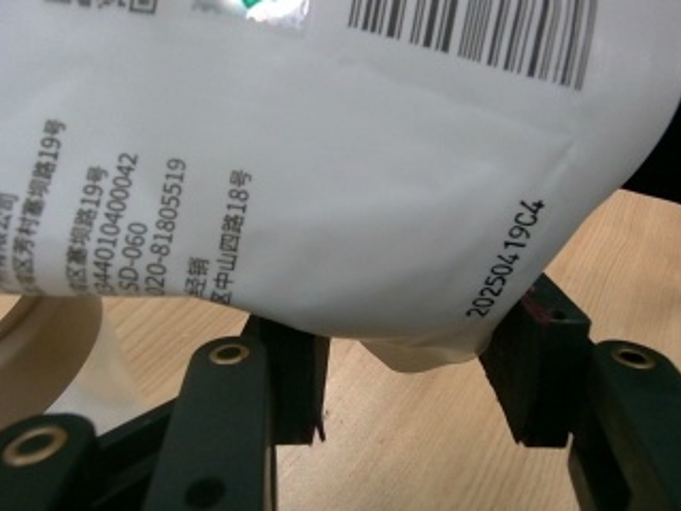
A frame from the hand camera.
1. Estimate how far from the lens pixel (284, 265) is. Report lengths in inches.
2.4
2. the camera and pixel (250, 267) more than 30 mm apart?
Yes
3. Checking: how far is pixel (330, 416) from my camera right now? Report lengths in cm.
17.6
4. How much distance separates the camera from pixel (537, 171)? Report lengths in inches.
2.3
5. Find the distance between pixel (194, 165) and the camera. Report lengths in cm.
5.7
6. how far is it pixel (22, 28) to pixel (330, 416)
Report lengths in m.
0.154
